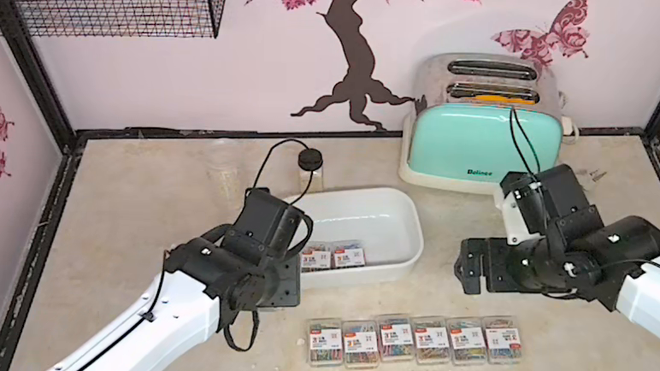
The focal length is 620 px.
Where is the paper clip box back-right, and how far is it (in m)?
(432, 334), 0.934 m
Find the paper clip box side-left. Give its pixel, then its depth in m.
(358, 341), 0.929 m
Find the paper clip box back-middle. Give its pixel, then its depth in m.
(468, 336), 0.931 m
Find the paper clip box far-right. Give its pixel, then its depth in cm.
(395, 334), 93.3 cm
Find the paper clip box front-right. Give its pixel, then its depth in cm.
(504, 346), 92.3 cm
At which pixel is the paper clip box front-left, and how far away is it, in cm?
(325, 337), 93.0 cm
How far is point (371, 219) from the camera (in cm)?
110.7
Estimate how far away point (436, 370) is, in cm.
92.6
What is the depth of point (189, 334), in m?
0.545
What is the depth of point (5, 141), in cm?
106.5
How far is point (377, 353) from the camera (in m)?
0.919
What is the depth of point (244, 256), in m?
0.639
